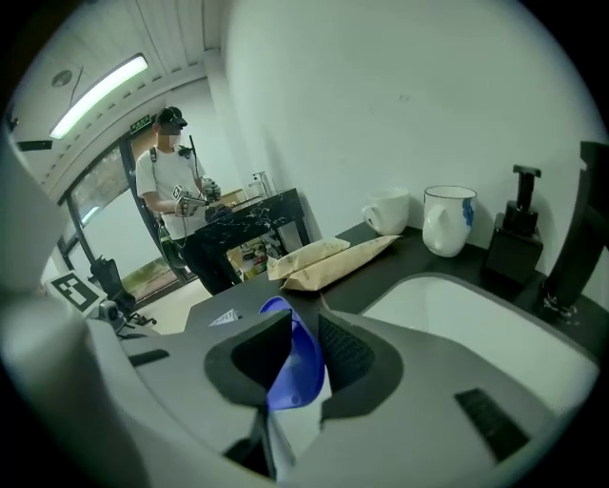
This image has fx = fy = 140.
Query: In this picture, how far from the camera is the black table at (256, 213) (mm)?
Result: 601
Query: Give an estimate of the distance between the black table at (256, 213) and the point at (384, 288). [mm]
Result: 567
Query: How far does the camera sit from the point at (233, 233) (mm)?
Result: 584
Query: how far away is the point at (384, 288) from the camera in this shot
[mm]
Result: 166
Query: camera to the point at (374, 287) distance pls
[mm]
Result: 171
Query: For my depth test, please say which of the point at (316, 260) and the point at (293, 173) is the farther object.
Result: point at (293, 173)
